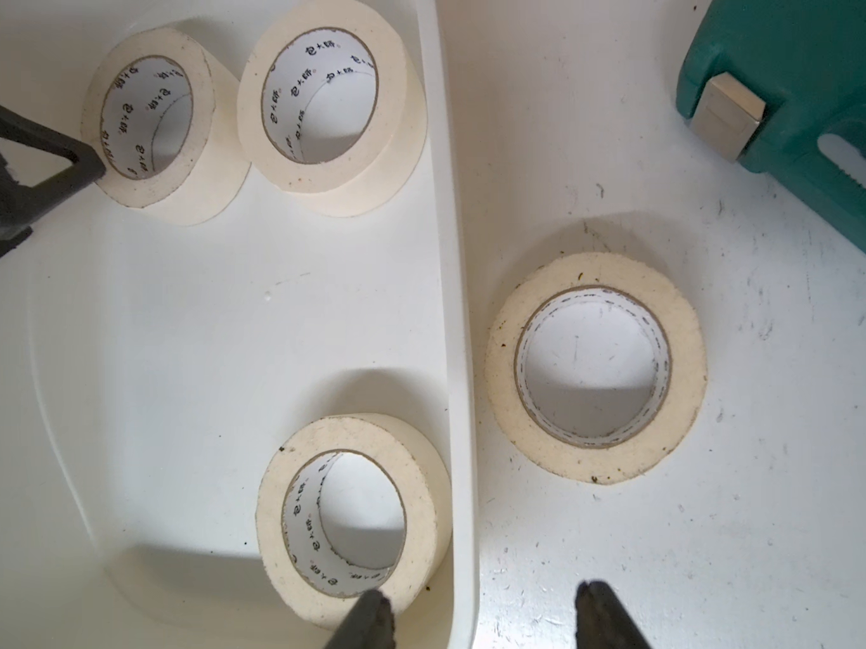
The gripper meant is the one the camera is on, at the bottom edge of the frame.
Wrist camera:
L/R of the bench roll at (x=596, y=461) w.r.t. gripper = right
remaining stroke from fingertips to the bench roll (centimeters) = 12
